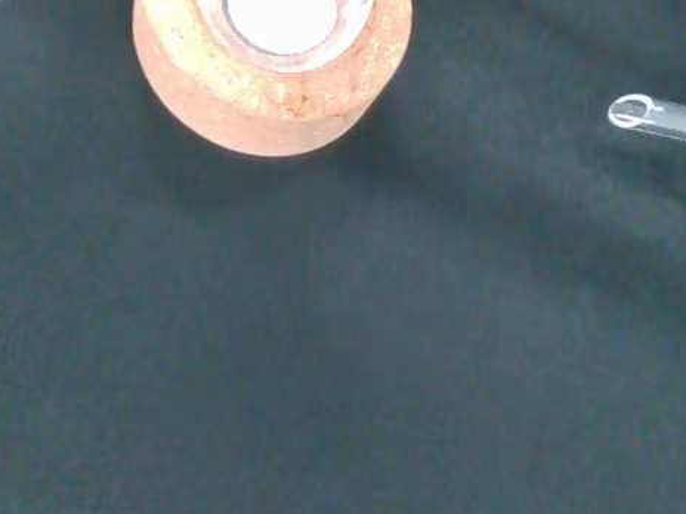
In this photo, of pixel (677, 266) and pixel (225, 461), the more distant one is pixel (677, 266).
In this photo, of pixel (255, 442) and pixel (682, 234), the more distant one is pixel (682, 234).
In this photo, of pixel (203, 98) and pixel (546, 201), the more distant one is pixel (546, 201).
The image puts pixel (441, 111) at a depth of 29.7cm.
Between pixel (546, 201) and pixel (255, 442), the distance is 12.6cm.
